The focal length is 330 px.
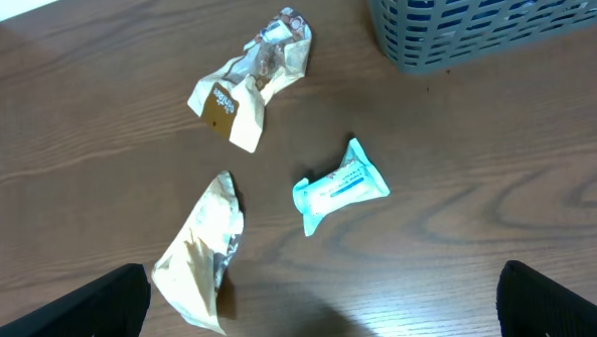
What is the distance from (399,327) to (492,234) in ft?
0.546

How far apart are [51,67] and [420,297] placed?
0.745m

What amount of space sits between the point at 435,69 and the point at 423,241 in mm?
238

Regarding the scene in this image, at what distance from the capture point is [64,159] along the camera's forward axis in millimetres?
571

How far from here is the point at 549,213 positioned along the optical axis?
39.8 centimetres

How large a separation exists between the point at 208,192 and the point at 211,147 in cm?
8.5

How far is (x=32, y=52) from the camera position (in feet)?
2.088

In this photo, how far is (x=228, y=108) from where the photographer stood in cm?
47.9

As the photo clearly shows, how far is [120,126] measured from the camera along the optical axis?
55.9 cm

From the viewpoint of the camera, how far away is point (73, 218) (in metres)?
0.545

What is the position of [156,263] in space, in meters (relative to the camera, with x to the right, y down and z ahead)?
(-0.203, 0.136, 0.468)

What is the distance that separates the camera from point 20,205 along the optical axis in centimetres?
57.3

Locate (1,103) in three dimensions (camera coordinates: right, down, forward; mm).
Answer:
(-571, -125, 629)

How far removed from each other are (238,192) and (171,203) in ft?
0.364

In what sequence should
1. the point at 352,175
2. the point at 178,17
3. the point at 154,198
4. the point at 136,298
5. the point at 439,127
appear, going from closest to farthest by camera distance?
the point at 136,298
the point at 352,175
the point at 439,127
the point at 154,198
the point at 178,17

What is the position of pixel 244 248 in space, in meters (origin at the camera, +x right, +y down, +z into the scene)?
(-0.078, 0.115, 0.472)

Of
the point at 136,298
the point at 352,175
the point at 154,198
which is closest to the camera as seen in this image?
the point at 136,298

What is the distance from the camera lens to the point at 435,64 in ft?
1.426

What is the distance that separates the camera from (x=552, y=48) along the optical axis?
1.423 feet

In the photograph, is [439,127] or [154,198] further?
[154,198]

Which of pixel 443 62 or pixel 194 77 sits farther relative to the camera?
pixel 194 77

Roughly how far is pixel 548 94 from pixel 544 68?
3.8 cm

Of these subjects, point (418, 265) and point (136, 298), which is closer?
point (136, 298)
